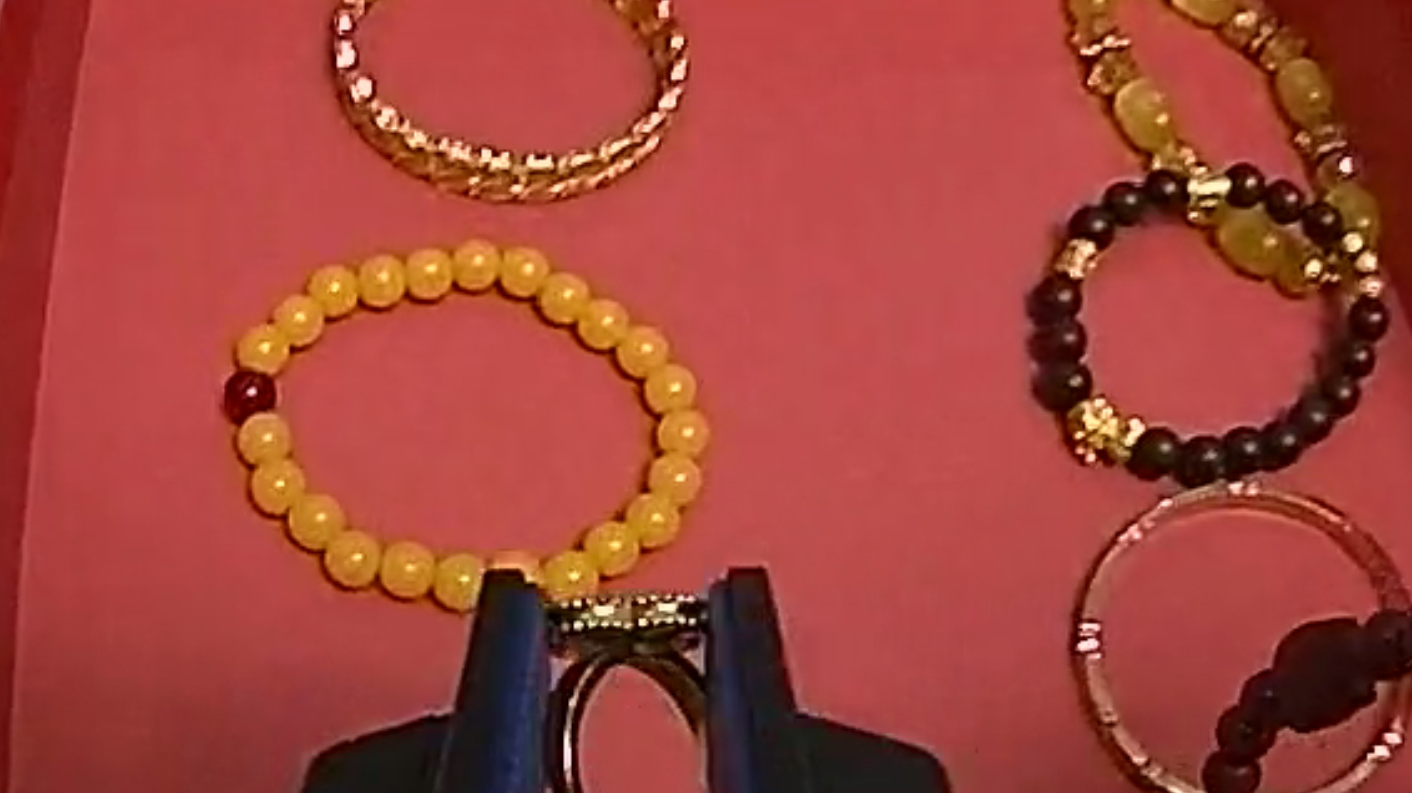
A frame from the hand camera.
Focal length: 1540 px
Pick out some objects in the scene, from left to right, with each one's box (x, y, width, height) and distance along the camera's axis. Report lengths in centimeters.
- gold bangle: [222, 239, 489, 377], 20.7 cm
- black bead bracelet: [1028, 167, 364, 319], 23.3 cm

